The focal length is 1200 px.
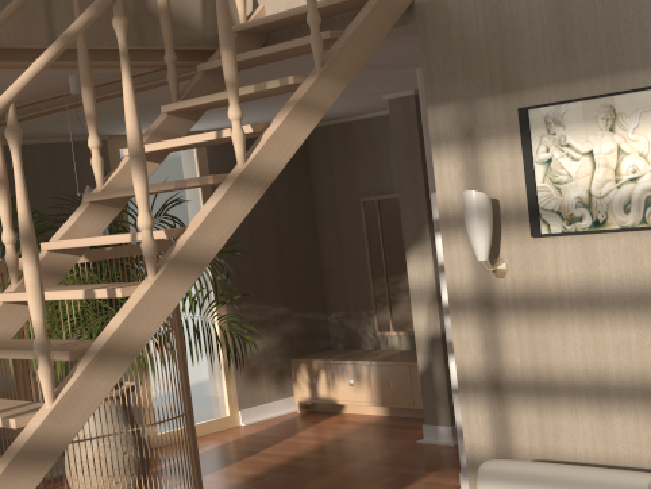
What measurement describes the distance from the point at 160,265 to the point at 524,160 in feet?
4.68

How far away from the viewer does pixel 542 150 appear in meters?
4.41

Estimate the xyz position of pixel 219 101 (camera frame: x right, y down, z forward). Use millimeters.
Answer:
(-423, -572, 4889)

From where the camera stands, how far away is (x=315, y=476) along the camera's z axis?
25.0ft

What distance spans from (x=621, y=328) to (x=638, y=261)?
26 centimetres

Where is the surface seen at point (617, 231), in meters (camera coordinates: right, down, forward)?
(1.04, -0.05, 4.22)

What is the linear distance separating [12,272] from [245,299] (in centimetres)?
529

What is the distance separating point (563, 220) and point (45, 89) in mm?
3218

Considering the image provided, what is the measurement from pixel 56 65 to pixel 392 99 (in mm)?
3513

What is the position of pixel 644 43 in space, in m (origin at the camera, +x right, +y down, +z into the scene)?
(1.09, -0.69, 4.06)

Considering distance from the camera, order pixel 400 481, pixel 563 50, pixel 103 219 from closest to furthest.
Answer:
pixel 563 50 < pixel 103 219 < pixel 400 481

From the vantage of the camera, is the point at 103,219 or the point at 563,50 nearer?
the point at 563,50

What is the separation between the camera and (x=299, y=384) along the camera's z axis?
393 inches

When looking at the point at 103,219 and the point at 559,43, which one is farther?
the point at 103,219

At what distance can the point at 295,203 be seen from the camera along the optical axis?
33.9 feet

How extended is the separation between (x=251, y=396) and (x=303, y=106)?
19.0 ft

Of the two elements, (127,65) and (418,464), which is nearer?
(127,65)

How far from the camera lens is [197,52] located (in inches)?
216

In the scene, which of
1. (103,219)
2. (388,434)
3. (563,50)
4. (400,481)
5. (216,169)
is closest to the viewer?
(563,50)

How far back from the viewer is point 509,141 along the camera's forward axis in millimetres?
4542

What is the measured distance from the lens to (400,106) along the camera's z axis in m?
8.09

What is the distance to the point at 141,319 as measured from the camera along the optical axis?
12.8 ft

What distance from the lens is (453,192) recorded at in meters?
4.78
